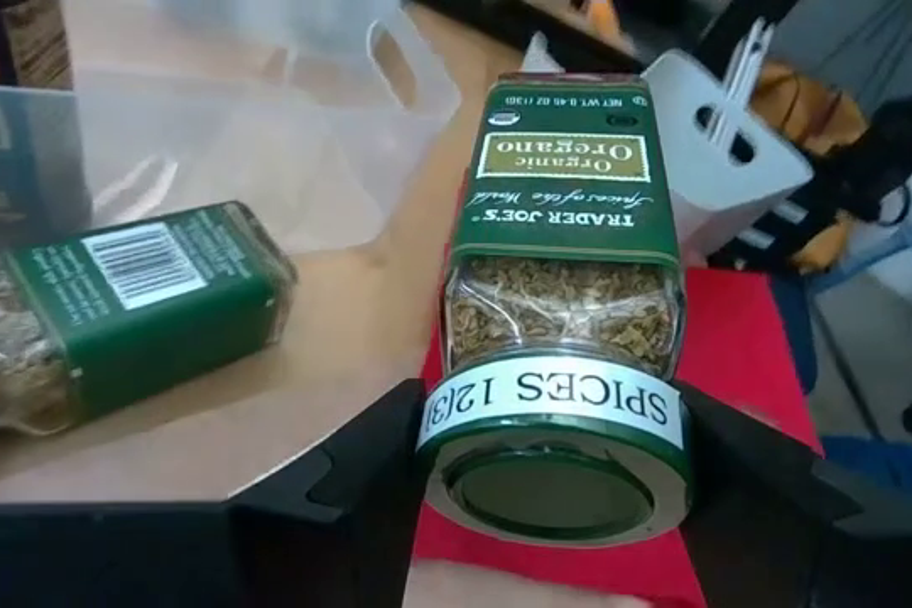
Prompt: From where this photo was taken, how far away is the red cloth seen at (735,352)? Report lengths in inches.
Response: Approx. 12.9in

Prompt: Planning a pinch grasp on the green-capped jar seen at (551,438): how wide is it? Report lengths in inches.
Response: Approx. 1.6in

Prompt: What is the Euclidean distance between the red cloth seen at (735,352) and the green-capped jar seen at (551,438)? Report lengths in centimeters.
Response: Approx. 29.2cm

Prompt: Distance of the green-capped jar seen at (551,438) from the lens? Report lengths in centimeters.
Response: Approx. 7.3cm

